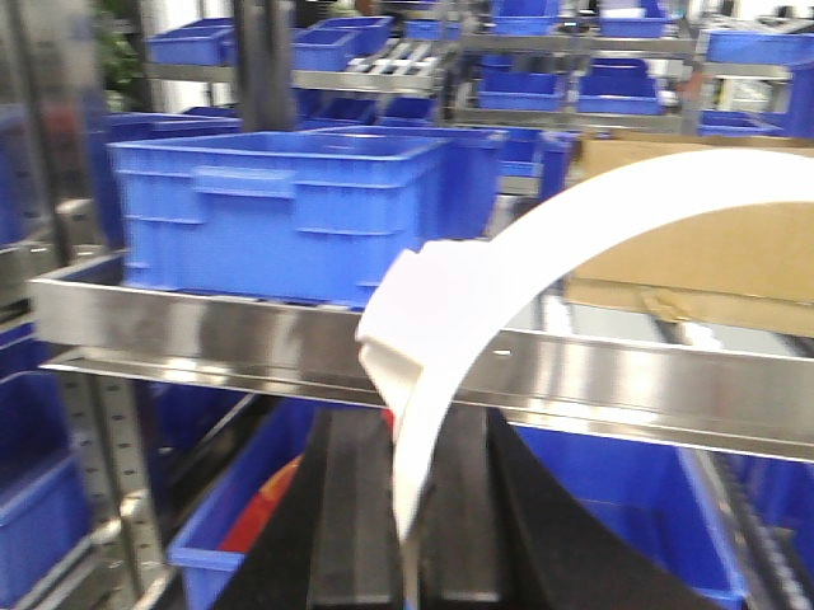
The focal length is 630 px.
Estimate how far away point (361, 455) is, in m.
0.091
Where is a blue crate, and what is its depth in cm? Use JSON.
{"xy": [312, 212], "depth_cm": 64.5}
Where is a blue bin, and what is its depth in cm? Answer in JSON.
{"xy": [43, 508], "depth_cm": 89.5}
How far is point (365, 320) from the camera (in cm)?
11.3
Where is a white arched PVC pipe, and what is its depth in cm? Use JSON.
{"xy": [445, 299], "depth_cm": 10.6}
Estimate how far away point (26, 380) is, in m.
1.052
